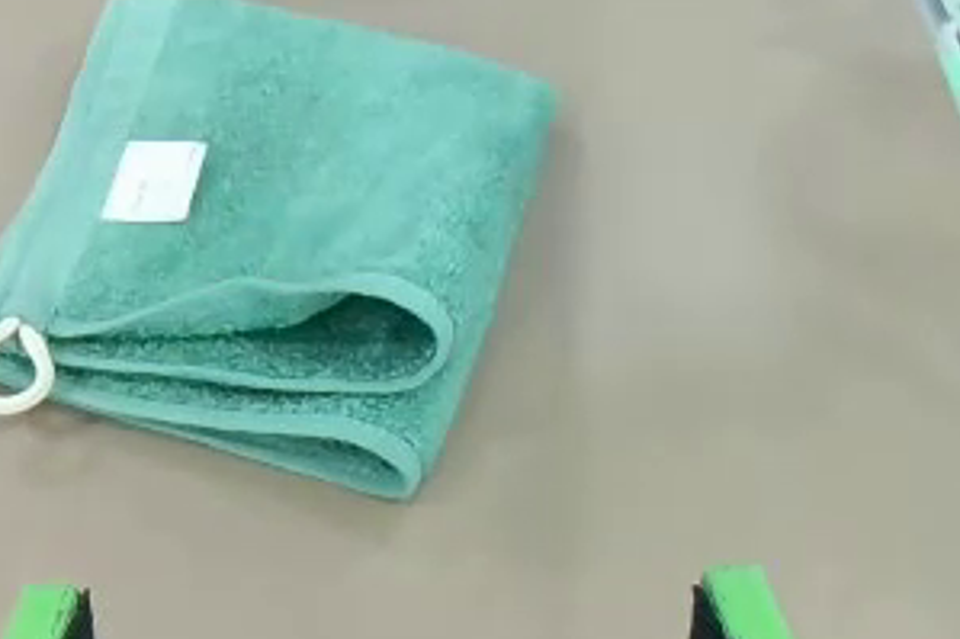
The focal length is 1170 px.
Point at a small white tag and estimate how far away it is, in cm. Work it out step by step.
Pixel: (155, 171)
Edge pixels: (113, 181), (194, 181)
Size in pixels = 194 - 113 = 81 px
True size ≈ 2.9 cm
Distance = focal length · true size / size in pixels = 1170 · 2.9 / 81 = 41.9 cm
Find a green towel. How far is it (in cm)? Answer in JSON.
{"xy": [300, 325], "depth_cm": 36.9}
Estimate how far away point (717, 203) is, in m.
0.434
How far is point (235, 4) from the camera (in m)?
0.440
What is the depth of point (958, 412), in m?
0.386
